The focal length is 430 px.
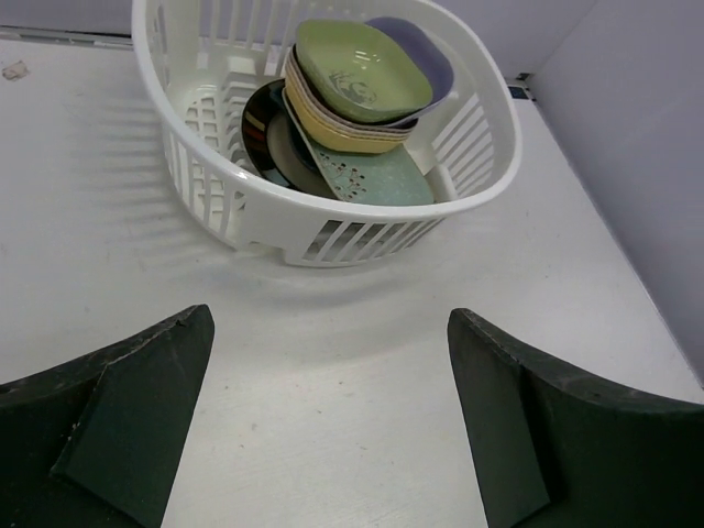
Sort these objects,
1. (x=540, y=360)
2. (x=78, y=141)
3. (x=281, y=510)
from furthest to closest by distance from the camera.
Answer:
(x=78, y=141) > (x=281, y=510) > (x=540, y=360)

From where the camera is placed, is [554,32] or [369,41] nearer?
[369,41]

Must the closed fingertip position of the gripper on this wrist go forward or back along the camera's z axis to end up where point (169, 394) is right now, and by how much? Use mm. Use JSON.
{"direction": "back", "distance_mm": 34}

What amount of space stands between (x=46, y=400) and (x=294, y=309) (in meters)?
0.404

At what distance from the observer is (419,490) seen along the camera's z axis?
0.429 metres

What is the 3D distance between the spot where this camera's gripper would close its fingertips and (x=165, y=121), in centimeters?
26.1

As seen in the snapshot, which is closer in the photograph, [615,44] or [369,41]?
[369,41]

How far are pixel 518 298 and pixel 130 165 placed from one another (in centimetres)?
51.5

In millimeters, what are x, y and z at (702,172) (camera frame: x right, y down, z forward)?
(546, -146, 650)

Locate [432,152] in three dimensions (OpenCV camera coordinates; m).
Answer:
(0.129, -0.168, 0.625)

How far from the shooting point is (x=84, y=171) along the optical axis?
461 millimetres

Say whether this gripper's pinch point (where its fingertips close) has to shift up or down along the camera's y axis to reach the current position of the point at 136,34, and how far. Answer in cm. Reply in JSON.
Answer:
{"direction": "up", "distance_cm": 21.3}

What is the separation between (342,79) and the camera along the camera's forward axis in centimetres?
48.1

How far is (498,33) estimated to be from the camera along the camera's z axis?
769 mm

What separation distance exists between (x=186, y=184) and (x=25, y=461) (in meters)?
0.421

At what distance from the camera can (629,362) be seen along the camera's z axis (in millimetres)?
605

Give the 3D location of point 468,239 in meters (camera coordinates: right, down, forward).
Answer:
(0.175, -0.041, 0.608)

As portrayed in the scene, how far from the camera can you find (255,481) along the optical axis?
0.384 m

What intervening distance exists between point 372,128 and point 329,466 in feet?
1.118

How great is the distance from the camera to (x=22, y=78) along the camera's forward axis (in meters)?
0.485

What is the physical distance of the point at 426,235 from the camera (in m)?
0.584

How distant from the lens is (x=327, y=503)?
39.6 cm

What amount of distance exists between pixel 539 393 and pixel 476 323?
0.143ft

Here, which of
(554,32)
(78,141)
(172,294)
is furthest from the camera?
(554,32)

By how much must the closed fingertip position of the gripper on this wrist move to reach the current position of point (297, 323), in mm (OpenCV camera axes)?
(-44, 43, 316)

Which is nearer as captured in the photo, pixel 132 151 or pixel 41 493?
pixel 41 493

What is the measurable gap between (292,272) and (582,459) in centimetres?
43.7
